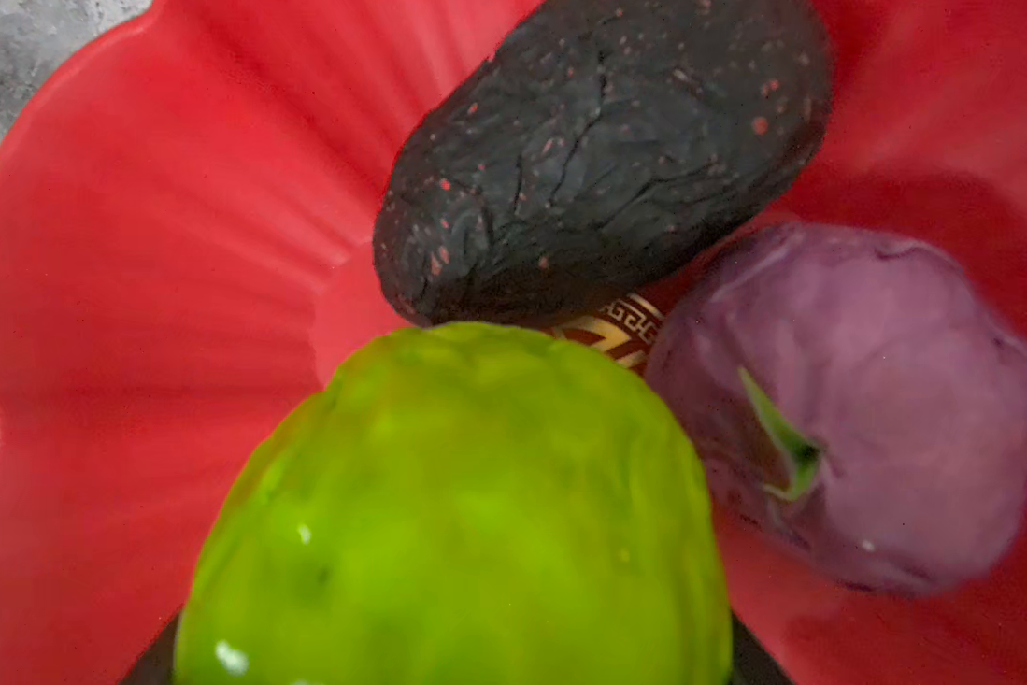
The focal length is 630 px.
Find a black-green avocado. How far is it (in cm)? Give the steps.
Location: (602, 127)
Edges: (511, 33), (683, 267)
Apparent size = sqrt((683 - 511)**2 + (267 - 33)**2) = 290 px
True size ~ 4.9 cm
Distance from the camera = focal length * true size / apparent size = 630 * 4.9 / 290 = 10.6 cm
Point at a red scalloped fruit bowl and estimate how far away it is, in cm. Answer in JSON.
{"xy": [263, 50], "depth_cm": 14.0}
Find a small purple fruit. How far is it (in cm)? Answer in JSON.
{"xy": [863, 399], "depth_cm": 9.0}
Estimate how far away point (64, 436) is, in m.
0.133
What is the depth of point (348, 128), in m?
0.152
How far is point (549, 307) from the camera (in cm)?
11.8
